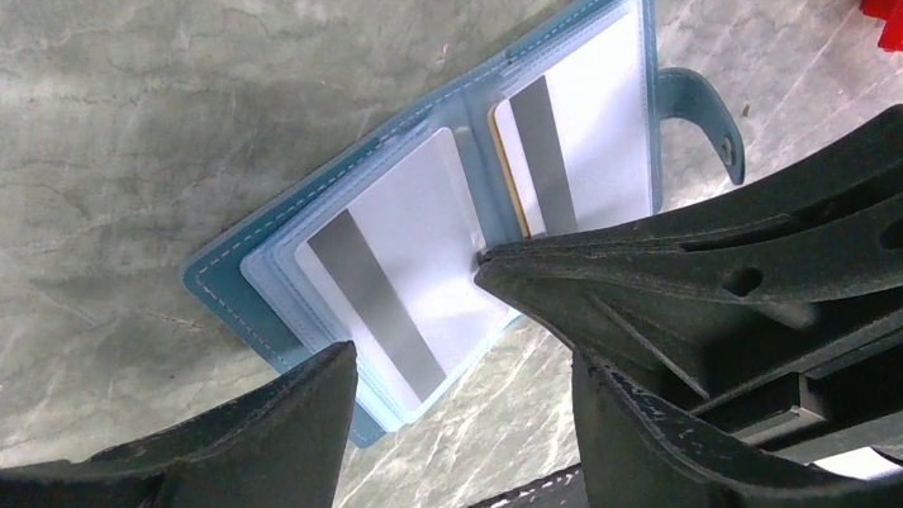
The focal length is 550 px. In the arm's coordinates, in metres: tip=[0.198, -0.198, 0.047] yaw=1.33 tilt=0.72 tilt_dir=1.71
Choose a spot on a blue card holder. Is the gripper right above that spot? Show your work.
Blue card holder: at (250, 275)
Spot straight below the gripper: (406, 304)
Offset right in the image ≈ -0.041 m
Offset up in the image ≈ 0.027 m
Image right, in the arm's axes = (cos(yaw), sin(yaw)) = (cos(1.33), sin(1.33)) = (0.238, 0.971)
Image up, in the arm's axes = (-sin(yaw), cos(yaw)) = (-0.971, 0.238)
Move = offset right × image right + offset up × image up = -0.041 × (0.238, 0.971) + 0.027 × (-0.971, 0.238) = (-0.036, -0.033) m
Goal = tip + move = (0.198, -0.198) + (-0.036, -0.033) = (0.162, -0.231) m
Distance to move = √((-0.036)² + (-0.033)²) = 0.049 m
Lined up (within 0.02 m)? 0.049 ≥ 0.02, so no
